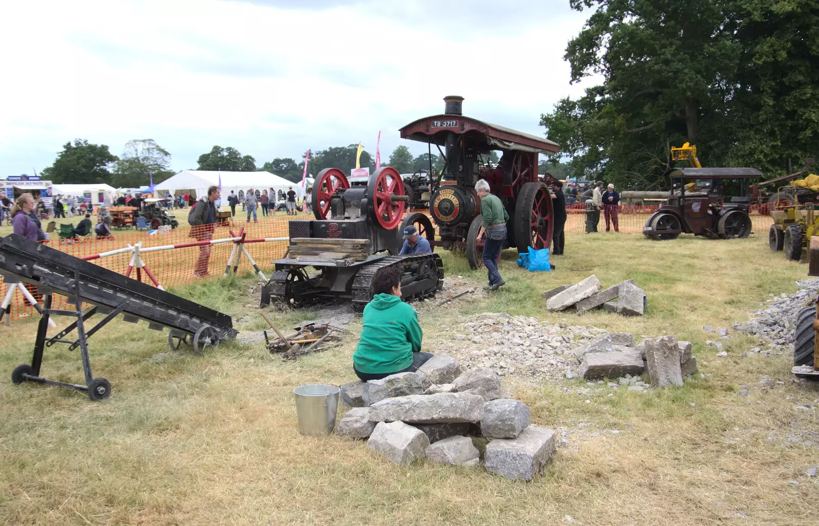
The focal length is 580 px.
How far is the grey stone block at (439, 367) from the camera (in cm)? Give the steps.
Edges: (429, 380), (454, 358)
True size ~ 27.1 cm
Size in the image = sqrt((454 - 429)**2 + (380 - 358)**2) = 33 px
Depth = focal length * true size / size in the image = 580 * 27.1 / 33 = 476.3 cm
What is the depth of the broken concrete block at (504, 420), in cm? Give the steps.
Edges: (479, 422), (529, 422)
True size ~ 32.4 cm
Size in the image = 529 - 479 = 50 px
Depth = focal length * true size / size in the image = 580 * 32.4 / 50 = 375.8 cm
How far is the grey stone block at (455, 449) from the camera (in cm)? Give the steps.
Edges: (425, 449), (479, 453)
True size ~ 35.1 cm
Size in the image = sqrt((479 - 425)**2 + (453 - 449)**2) = 54 px
Depth = focal length * true size / size in the image = 580 * 35.1 / 54 = 377.0 cm
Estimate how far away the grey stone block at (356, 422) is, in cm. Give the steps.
Edges: (337, 424), (376, 424)
True size ~ 27.6 cm
Size in the image = 376 - 337 = 39 px
Depth = focal length * true size / size in the image = 580 * 27.6 / 39 = 410.5 cm
